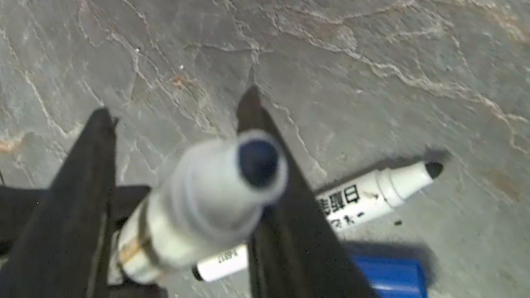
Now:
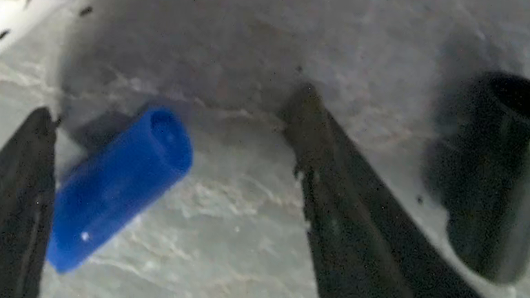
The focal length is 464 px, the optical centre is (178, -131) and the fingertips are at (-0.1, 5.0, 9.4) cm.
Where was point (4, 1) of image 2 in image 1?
[364, 197]
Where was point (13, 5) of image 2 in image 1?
[368, 201]
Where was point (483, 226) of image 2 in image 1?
out of view
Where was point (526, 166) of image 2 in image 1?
out of view
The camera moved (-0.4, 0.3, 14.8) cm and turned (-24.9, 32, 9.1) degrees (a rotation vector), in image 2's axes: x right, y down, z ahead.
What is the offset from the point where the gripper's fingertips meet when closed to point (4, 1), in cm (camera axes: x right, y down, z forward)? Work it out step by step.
In image 1: (364, 197)
Lens distortion: small
Corrected for the turn = (364, 197) rotated by (24.9, -32, -9.1) degrees = (109, -67)
Disparity in x = 109 − 4 = 105 px
Pixels from centre = 109 − 178 = -69 px
Depth = (focal length × move right − pixels from centre × move ahead) ÷ disparity = (464 × (-0.4) − (-69) × 14.8) ÷ 105 = (-185.6 − (-1021.2)) ÷ 105 = 835.6 ÷ 105 = 8.0 cm
Right of the camera ≈ -3.0 cm
Down from the camera ≈ 2.1 cm
From the fingertips = (right, down, depth) − fingertips = (-3.0, 2.1, 8.0) − (-0.1, 5.0, 9.4) = (-2.9, -2.9, -1.4) cm
If I closed now, would that point be between the fingertips? no
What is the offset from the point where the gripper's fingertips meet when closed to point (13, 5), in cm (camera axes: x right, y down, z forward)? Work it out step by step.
In image 1: (368, 201)
Lens distortion: small
Corrected for the turn = (368, 201) rotated by (24.9, -32, -9.1) degrees = (112, -65)
Disparity in x = 112 − 13 = 99 px
Pixels from centre = 112 − 178 = -66 px
Depth = (focal length × move right − pixels from centre × move ahead) ÷ disparity = (464 × (-0.4) − (-66) × 14.8) ÷ 99 = (-185.6 − (-976.8)) ÷ 99 = 791.2 ÷ 99 = 8.0 cm
Right of the camera = (x − centre x) × depth ÷ focal length = (13 − 178) × 8.0 ÷ 464 = -2.8 cm
Down from the camera = (y − centre y) × depth ÷ focal length = (5 − (-131)) × 8.0 ÷ 464 = 2.3 cm
From the fingertips = (right, down, depth) − fingertips = (-2.8, 2.3, 8.0) − (-0.1, 5.0, 9.4) = (-2.7, -2.7, -1.4) cm
If I closed now, would that point be between the fingertips? no
